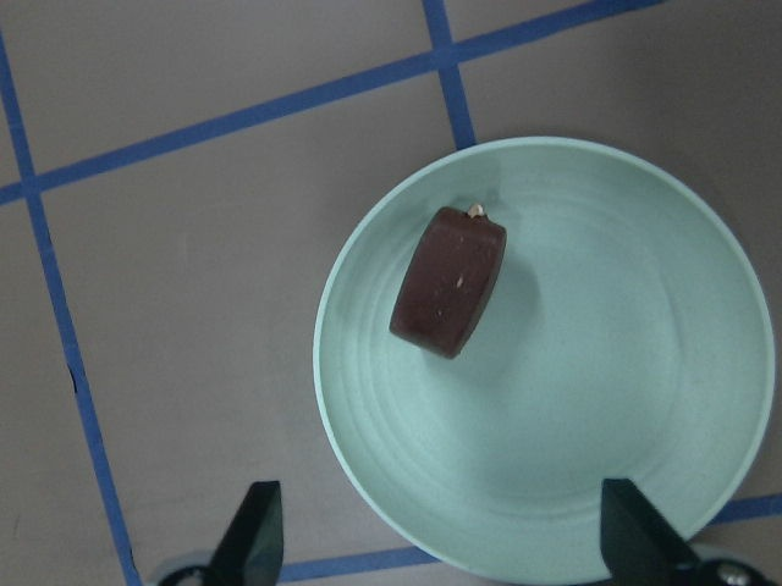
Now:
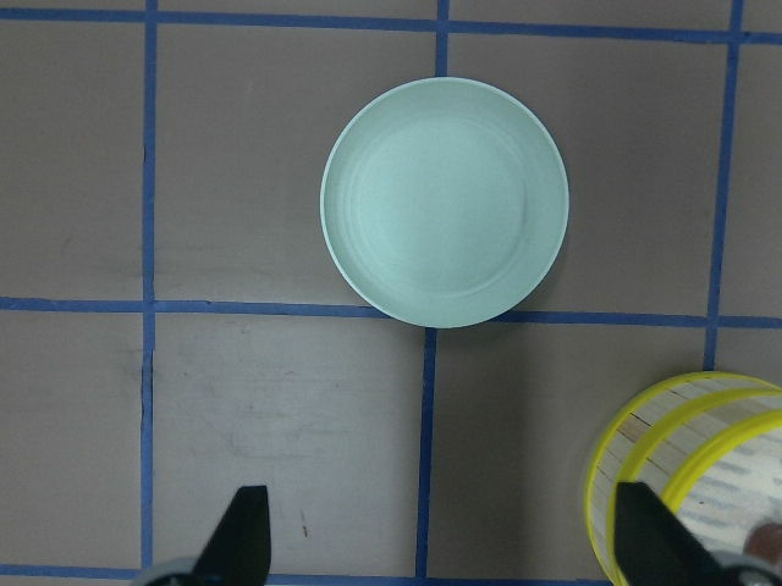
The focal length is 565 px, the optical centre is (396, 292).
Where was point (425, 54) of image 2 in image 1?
[431, 113]
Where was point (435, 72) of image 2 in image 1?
[456, 141]
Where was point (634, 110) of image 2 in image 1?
out of view
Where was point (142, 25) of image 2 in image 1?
[22, 201]
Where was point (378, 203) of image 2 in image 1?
[418, 375]
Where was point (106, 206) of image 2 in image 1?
[48, 466]
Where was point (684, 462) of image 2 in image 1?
out of view
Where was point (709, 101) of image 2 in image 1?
out of view
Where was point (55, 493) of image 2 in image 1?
out of view
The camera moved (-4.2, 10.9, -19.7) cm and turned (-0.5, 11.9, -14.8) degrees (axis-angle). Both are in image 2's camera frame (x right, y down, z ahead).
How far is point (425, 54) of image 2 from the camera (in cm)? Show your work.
Match in image 1: (431, 113)
Lens distortion: small
Without the rotation = (431, 113) rotated by (0.5, -11.9, 14.8) degrees = (360, 107)
Parallax in x = 360 - 425 = -65 px
Pixels from centre = 360 - 396 = -36 px
Depth = (focal length · move right - pixels from centre · move ahead) / parallax = (565 · (-4.2) - (-36) · (-19.7)) / (-65) = (-2373 - 709.2) / (-65) = -3082.2 / (-65) = 47.4 cm
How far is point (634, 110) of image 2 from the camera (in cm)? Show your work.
Match in image 1: out of view, so can't triangulate
Depth ≈ 47.7 cm
